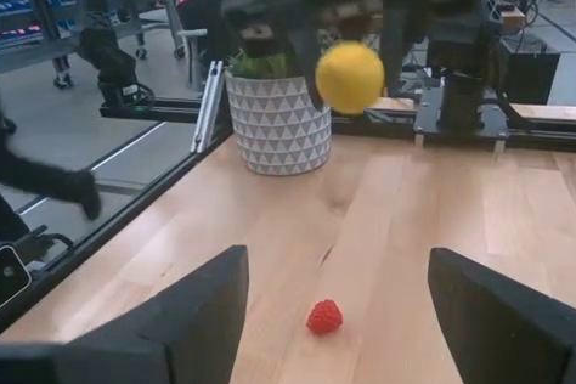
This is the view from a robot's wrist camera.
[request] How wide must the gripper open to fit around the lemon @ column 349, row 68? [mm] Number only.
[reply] 42
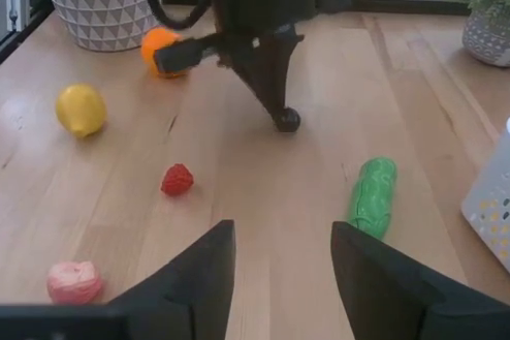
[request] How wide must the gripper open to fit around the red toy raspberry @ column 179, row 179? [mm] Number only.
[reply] 26
